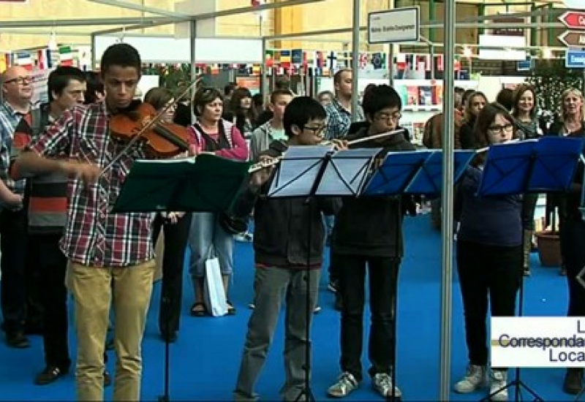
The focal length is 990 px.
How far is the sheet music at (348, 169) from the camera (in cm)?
416.4
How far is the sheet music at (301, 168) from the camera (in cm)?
407.4
